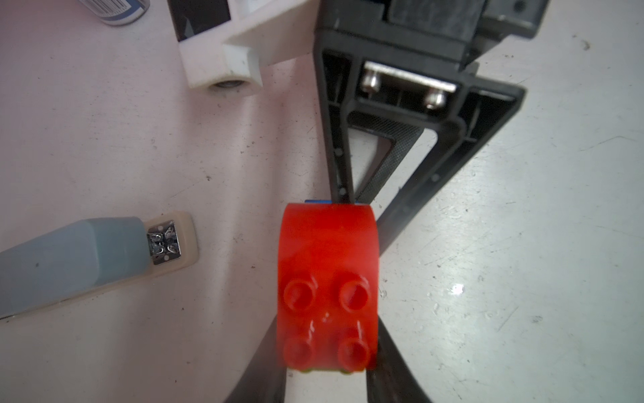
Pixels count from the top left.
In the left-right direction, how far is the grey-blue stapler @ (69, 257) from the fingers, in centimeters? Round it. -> 13 cm to the left
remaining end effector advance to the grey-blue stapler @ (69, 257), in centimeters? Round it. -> 3 cm
